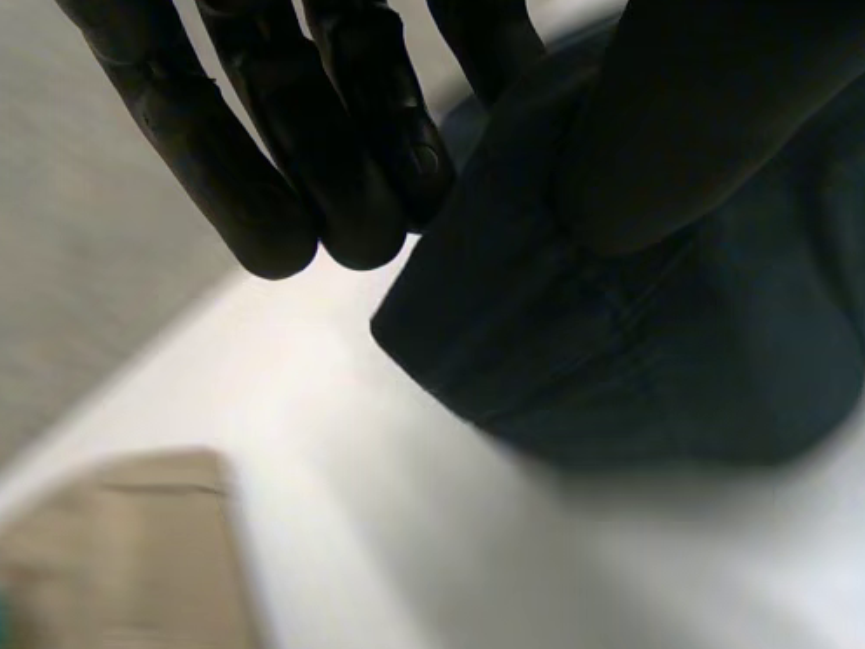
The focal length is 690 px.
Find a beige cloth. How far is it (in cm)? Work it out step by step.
Location: (121, 583)
Edges: (8, 618), (239, 565)
Size in pixels = sqrt((239 - 8)^2 + (618 - 565)^2) = 237 px
True size ≈ 10.6 cm
Depth = focal length * true size / size in pixels = 690 * 10.6 / 237 = 30.9 cm
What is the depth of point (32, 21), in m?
0.48
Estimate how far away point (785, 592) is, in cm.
21.1
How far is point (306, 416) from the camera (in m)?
0.39
